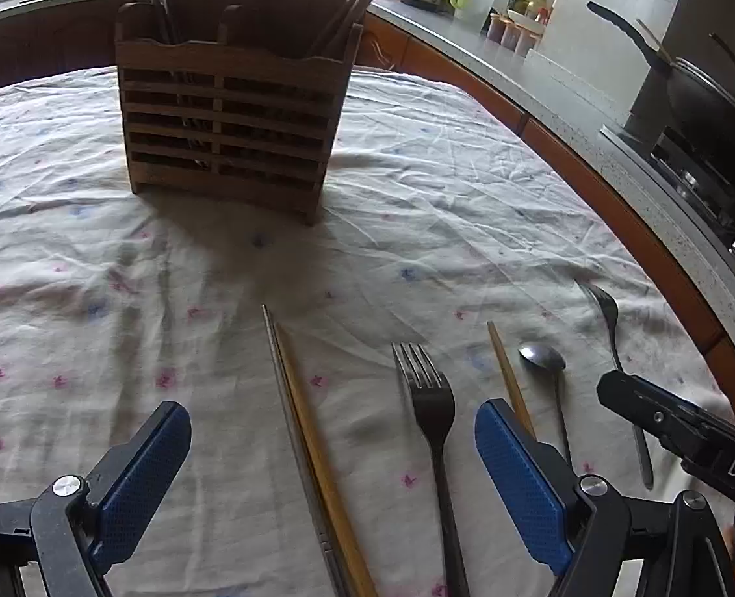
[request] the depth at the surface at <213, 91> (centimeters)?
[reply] 20.1
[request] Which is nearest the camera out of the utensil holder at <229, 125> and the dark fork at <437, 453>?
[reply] dark fork
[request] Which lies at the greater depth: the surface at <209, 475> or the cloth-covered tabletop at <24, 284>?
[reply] cloth-covered tabletop at <24, 284>
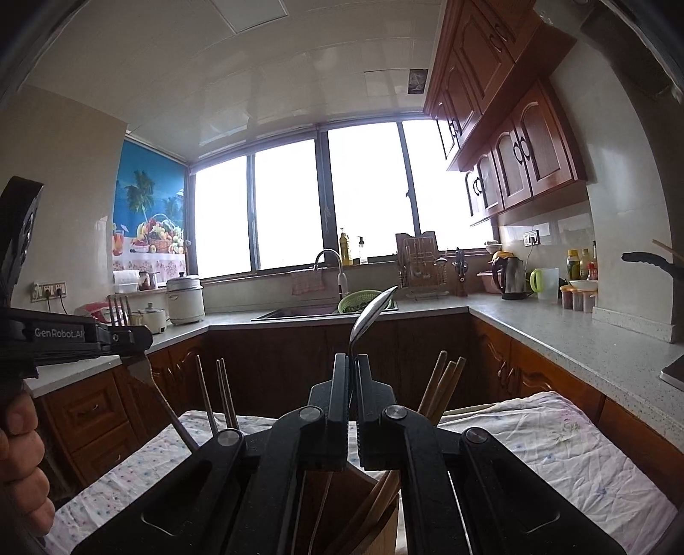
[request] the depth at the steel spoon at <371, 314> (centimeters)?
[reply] 12.5
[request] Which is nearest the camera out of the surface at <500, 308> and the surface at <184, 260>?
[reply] surface at <500, 308>
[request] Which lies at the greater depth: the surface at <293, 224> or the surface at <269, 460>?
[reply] surface at <293, 224>
